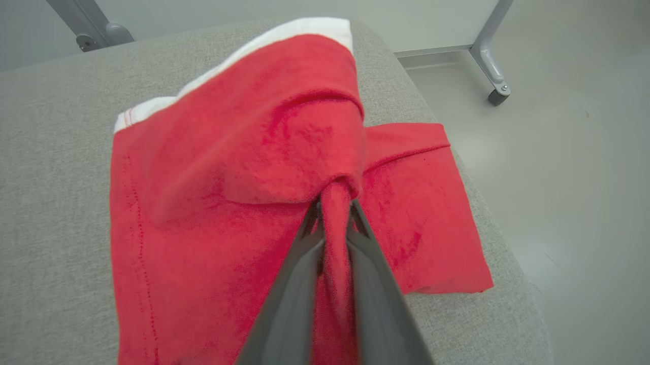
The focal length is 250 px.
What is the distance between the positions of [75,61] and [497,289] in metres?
0.463

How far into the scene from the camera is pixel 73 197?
190mm

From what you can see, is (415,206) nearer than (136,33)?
Yes

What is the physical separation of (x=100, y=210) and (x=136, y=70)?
153 mm

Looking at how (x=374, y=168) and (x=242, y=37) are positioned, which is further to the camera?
(x=242, y=37)

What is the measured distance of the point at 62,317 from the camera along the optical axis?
0.158 m

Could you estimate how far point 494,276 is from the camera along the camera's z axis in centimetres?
20.2

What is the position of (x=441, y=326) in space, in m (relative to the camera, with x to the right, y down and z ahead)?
(0.089, 0.109, 0.184)

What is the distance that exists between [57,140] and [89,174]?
0.171 feet

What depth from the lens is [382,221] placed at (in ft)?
0.588

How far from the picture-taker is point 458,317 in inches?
7.37

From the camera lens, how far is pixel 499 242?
21.2cm

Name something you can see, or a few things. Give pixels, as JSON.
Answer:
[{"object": "garment", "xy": [213, 167]}]

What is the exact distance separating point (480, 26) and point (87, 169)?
102.1cm

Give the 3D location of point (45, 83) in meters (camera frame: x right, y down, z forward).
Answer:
(-0.280, -0.100, 0.236)

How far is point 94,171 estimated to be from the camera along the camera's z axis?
20.1cm

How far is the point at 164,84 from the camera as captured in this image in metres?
0.247
